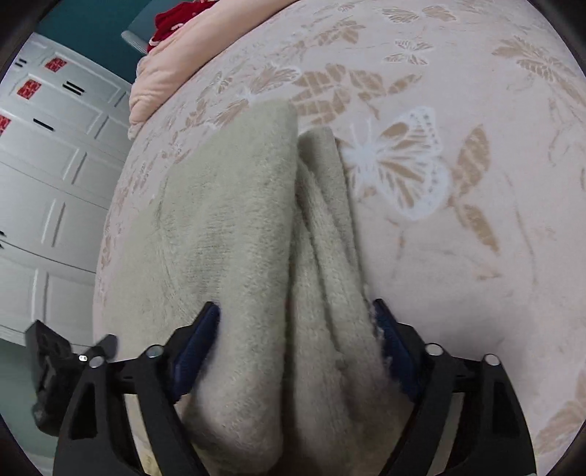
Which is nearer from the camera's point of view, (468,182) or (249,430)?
(249,430)

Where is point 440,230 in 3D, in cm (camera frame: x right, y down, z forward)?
(7.5, -0.9, 10.0)

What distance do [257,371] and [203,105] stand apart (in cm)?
44.0

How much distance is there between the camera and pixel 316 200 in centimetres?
12.2

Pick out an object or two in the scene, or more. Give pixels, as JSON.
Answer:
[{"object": "garment", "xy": [234, 238]}]

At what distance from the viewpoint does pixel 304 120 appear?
176mm

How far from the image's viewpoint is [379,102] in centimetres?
14.1

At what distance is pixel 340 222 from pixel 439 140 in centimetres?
8.6

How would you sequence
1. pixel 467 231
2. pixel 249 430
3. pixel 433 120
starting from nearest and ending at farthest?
1. pixel 249 430
2. pixel 467 231
3. pixel 433 120

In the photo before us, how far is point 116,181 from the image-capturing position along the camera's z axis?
1.092m

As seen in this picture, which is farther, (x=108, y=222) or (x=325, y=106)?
(x=108, y=222)

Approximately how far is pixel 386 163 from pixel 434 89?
86 millimetres

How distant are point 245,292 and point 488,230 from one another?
0.404 feet

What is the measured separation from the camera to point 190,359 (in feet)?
0.251

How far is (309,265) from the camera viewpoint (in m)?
0.108

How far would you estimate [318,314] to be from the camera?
9.7 centimetres

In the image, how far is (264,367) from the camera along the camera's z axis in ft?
0.264

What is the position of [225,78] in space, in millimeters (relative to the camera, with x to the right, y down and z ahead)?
(-137, -332, 343)
